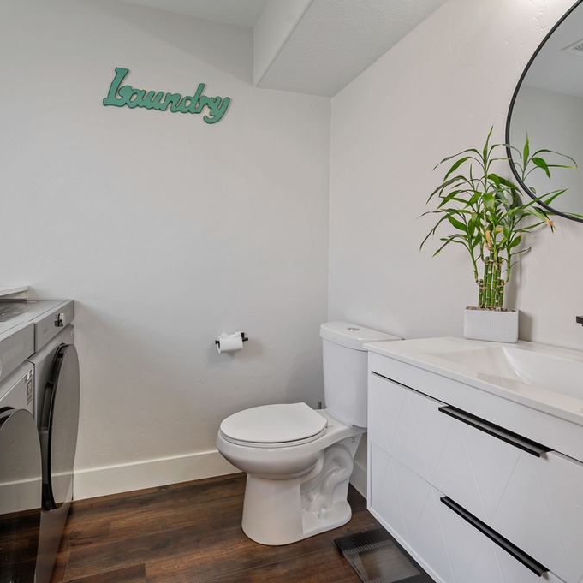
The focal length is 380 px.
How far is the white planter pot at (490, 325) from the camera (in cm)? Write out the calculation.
Edge pixels: (463, 323), (518, 326)
Actual span ≈ 16.6 cm
Apparent span = √((518 - 463)² + (326 - 323)²) = 55 px
Depth = focal length × actual span / apparent span = 380 × 16.6 / 55 = 114.7 cm
